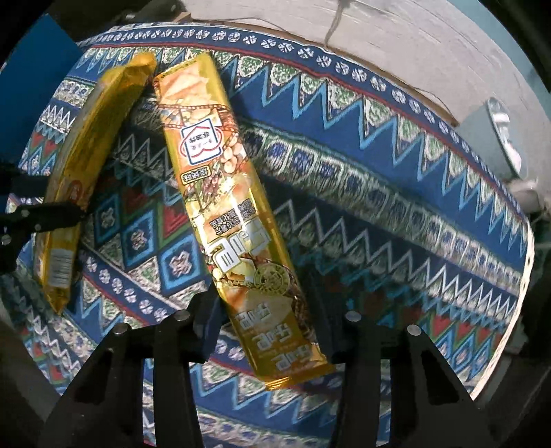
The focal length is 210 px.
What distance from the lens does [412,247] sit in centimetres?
11.9

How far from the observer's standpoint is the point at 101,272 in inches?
4.82

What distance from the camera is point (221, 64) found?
12.0 cm

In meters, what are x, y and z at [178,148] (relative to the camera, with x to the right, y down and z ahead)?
(-0.046, -0.039, 0.099)

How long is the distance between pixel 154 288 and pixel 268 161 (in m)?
0.11

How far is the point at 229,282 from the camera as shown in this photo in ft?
0.31

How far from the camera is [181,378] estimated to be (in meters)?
0.05

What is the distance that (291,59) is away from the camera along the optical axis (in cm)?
11.3

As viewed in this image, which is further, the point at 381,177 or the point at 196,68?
the point at 381,177

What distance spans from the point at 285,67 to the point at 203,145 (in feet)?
0.27

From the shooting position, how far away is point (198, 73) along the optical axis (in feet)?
0.33

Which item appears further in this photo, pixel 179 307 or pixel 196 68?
pixel 179 307

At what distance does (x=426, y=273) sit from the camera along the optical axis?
0.382 feet

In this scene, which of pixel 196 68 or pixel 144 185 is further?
pixel 144 185

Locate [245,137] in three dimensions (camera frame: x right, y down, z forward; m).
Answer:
(-0.014, -0.054, 0.126)

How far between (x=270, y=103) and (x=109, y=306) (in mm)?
186

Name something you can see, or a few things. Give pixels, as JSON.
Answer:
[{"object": "yellow pack", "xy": [79, 172]}, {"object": "pale bin", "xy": [499, 138]}]

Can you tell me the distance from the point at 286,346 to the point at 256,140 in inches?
4.60
